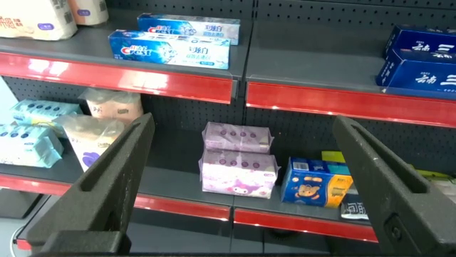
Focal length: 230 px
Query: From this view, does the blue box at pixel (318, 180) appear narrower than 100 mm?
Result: No.
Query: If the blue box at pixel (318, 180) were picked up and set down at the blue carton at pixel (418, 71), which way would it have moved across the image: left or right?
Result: Right.
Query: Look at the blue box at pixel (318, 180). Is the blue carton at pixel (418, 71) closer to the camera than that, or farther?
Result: Closer.
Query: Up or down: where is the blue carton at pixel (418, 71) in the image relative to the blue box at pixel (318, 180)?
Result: Up.
